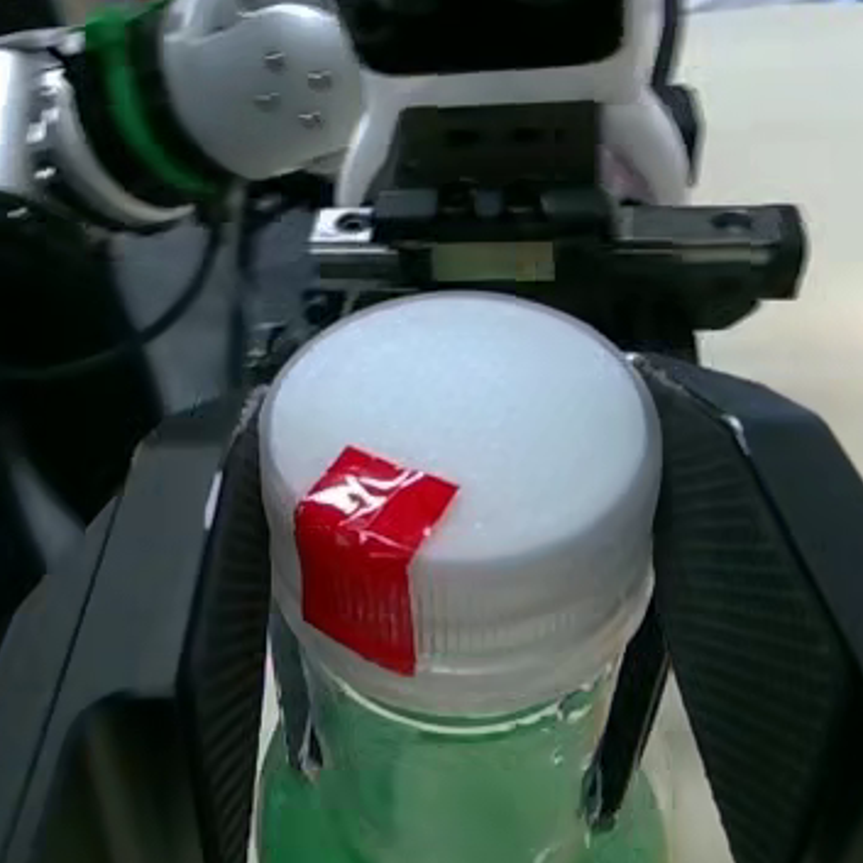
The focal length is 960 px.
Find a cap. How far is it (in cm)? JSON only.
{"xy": [460, 443], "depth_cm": 8.5}
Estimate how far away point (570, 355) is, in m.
0.092
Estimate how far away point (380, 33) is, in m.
0.117
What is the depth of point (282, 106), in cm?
25.9
